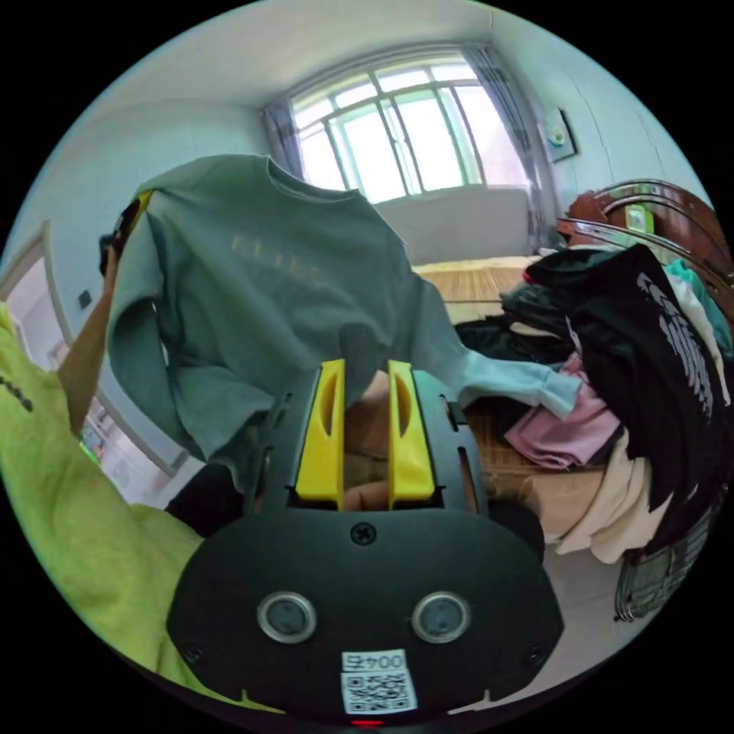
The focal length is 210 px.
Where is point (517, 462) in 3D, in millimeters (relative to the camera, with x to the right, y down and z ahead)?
(207, 124, 243)

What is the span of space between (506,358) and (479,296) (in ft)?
1.416

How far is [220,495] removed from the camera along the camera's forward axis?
0.931ft

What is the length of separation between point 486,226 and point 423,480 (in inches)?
89.85

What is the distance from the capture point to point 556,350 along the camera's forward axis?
0.357 meters

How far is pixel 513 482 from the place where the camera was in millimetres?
231

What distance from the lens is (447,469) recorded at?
0.212 ft

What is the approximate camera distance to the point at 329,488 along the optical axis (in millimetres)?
60

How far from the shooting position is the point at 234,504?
0.279 meters

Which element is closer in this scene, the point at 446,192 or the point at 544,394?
the point at 544,394

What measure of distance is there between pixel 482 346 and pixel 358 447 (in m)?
0.359

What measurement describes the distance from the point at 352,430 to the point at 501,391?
0.835 ft

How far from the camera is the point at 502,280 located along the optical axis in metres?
0.833

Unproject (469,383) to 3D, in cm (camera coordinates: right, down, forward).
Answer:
(16.4, 1.6, 32.7)

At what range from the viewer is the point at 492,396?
1.113 ft

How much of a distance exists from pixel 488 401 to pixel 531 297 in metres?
0.363

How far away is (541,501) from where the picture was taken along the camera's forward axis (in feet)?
0.690

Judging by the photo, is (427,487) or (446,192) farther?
(446,192)

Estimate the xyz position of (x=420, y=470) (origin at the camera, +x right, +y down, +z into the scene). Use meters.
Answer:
(0.017, 0.032, 0.065)

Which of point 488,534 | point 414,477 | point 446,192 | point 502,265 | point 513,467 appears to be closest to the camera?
point 488,534

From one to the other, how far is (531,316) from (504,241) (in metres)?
1.779

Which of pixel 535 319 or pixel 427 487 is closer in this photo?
pixel 427 487

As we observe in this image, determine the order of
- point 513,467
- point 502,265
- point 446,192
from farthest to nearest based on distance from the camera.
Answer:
point 446,192
point 502,265
point 513,467
